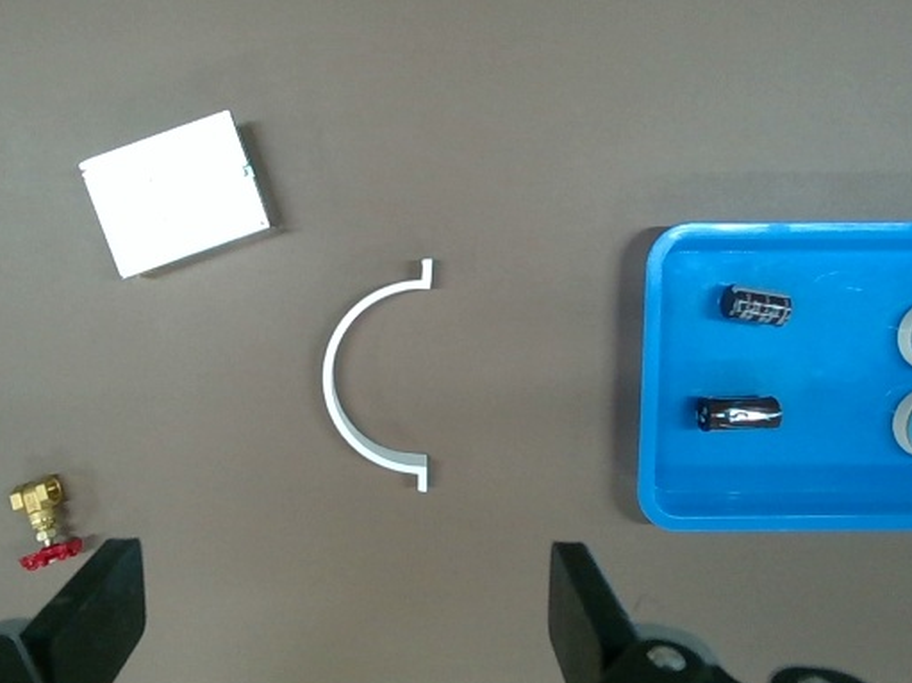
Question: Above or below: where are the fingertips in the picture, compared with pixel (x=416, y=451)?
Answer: In the picture, the fingertips are below pixel (x=416, y=451).

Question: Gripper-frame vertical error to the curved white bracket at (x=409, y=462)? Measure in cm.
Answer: It's 10.0 centimeters down.

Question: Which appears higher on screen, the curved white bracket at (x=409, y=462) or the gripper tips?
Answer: In the camera image, the curved white bracket at (x=409, y=462) appears higher than the gripper tips.

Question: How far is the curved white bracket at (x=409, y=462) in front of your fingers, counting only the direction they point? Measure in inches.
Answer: About 16.7 inches along the axis.

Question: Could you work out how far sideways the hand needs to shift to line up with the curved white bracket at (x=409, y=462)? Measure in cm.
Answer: About 2.7 centimeters right, I think.

